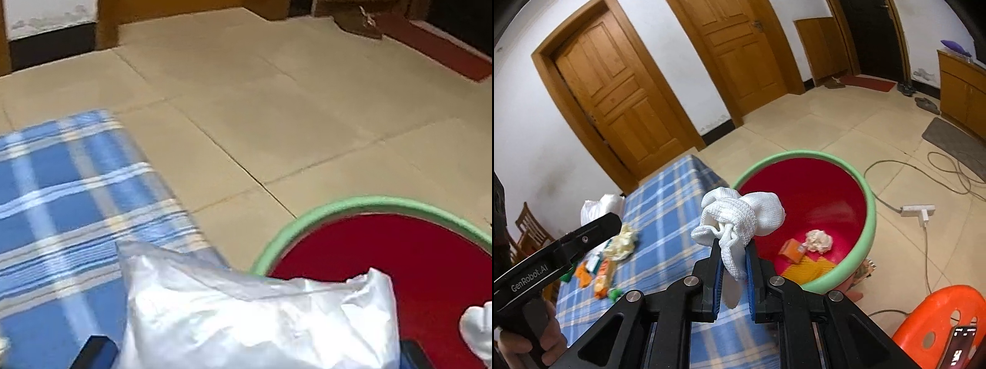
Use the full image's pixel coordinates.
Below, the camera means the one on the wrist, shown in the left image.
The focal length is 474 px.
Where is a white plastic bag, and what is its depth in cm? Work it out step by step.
Position in the image: (257, 344)
Edge pixels: (126, 323), (398, 349)
Span in pixels = √((398 − 126)² + (349 − 323)²) = 273 px
Real span ≈ 6.3 cm
Distance = focal length × real span ÷ span in pixels = 474 × 6.3 ÷ 273 = 10.9 cm
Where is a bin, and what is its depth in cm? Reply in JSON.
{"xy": [303, 221], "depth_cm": 35.1}
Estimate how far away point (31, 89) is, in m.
1.456
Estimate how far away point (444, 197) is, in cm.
132.2
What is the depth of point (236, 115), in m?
1.479
